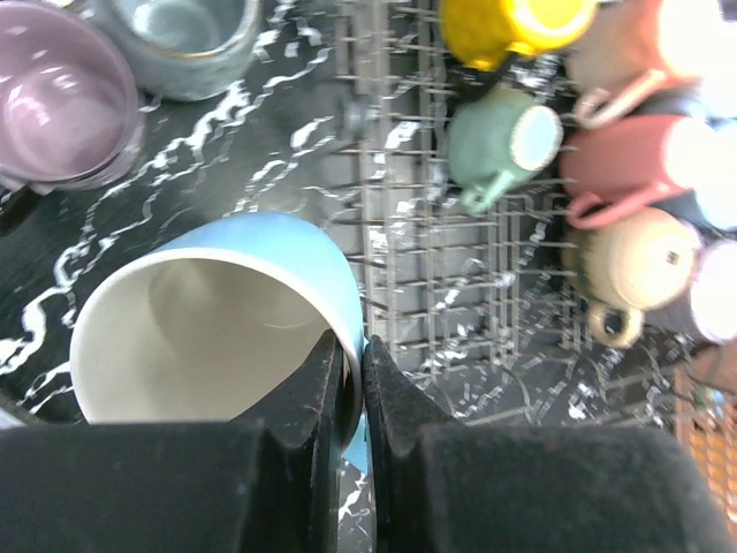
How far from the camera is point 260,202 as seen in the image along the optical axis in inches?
13.89

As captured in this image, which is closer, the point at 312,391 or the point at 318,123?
the point at 312,391

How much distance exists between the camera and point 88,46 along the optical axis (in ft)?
0.804

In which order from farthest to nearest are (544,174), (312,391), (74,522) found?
(544,174) → (312,391) → (74,522)

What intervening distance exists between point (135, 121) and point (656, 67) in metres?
0.404

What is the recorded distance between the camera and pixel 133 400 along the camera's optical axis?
14.7 centimetres

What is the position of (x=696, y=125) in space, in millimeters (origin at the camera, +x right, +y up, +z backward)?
(276, 127, -367)

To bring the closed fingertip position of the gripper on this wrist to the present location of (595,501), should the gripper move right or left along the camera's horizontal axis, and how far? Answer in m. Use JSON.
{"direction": "right", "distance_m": 0.018}

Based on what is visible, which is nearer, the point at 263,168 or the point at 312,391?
the point at 312,391

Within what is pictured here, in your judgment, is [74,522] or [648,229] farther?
[648,229]

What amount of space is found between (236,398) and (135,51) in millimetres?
194

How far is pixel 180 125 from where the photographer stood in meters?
0.324

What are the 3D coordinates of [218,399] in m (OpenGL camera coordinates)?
(-0.055, -0.046, -0.175)

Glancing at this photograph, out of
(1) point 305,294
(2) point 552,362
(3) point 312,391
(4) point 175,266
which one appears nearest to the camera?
(3) point 312,391

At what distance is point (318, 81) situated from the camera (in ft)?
1.174

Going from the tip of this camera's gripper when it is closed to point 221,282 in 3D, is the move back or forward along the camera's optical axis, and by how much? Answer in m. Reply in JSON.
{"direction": "forward", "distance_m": 0.040}

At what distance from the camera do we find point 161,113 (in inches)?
12.55

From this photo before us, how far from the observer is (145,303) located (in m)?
0.153

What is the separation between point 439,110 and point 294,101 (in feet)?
0.430

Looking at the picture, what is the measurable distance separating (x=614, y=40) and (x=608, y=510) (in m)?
0.473

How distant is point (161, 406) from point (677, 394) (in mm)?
642

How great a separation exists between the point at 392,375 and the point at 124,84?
0.738 feet

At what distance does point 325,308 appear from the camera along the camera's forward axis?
4.66 inches

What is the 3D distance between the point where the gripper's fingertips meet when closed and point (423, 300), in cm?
27.4

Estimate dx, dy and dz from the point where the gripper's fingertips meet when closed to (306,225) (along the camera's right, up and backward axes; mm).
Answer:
(-18, 39, -19)

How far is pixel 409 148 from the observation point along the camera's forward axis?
394mm

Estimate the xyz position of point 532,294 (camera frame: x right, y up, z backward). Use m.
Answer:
(0.179, -0.015, -0.467)
